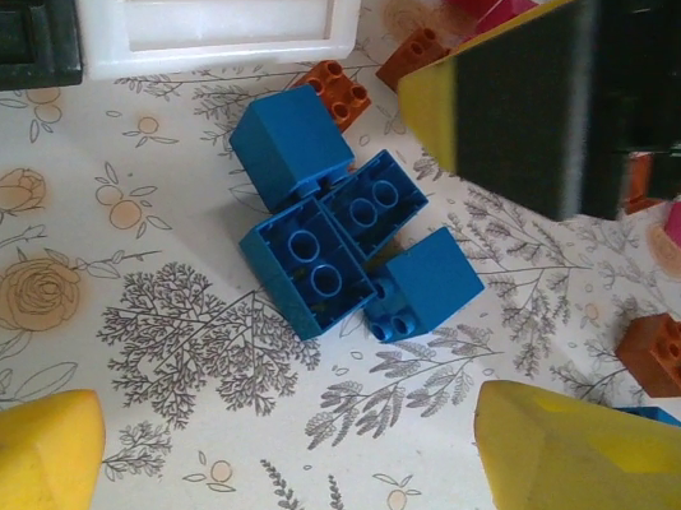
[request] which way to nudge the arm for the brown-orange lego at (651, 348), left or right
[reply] right
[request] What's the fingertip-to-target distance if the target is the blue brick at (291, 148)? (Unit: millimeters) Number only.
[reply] 122
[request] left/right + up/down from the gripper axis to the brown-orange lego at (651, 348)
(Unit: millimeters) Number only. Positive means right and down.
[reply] [188, 94]
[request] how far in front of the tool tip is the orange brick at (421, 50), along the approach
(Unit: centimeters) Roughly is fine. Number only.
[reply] 21
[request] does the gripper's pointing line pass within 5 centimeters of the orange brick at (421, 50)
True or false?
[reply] False.
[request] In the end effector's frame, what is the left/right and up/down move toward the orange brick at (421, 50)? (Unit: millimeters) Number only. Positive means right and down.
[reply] [72, -43]
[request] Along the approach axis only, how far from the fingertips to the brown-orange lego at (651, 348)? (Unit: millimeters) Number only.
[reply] 132
